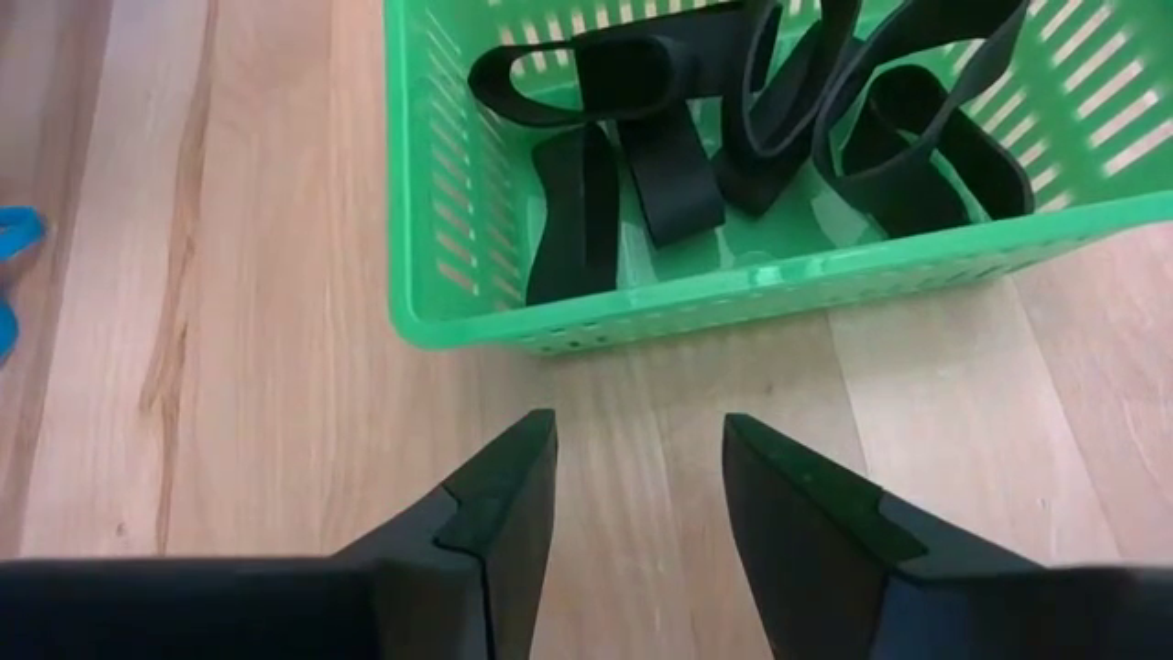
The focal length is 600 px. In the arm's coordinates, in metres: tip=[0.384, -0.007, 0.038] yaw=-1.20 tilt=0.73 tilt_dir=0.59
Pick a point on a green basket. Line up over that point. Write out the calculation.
Green basket: pixel (735, 292)
Where the gripper would land: (665, 465)
Gap right in the image ≈ 0.017 m
Gap up in the image ≈ 0.020 m
Image right, in the arm's axes = (cos(yaw), sin(yaw)) = (cos(-1.20), sin(-1.20)) = (0.362, -0.932)
Image up, in the arm's axes = (-sin(yaw), cos(yaw)) = (0.932, 0.362)
Move = gap right × image right + gap up × image up = 0.017 × (0.362, -0.932) + 0.020 × (0.932, 0.362) = (0.025, -0.009) m
Target = tip + move = (0.384, -0.007) + (0.025, -0.009) = (0.409, -0.016) m
Distance to move = √(0.025² + (-0.009)²) = 0.027 m
Lined up before moving (within 0.02 m)? 0.027 ≥ 0.02, so no
